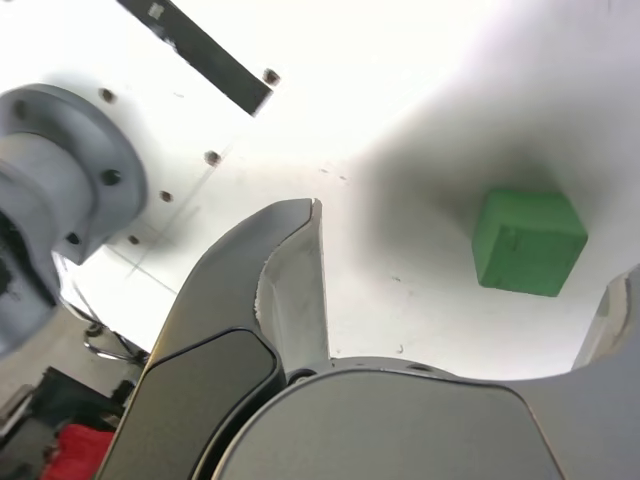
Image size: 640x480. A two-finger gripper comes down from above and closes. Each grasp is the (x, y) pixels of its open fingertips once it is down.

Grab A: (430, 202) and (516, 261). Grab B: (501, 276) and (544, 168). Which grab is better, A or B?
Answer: B

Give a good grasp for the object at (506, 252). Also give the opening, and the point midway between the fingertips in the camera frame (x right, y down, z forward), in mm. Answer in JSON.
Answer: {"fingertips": [[457, 260], [578, 175]], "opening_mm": 76, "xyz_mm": [106, -10, 212]}

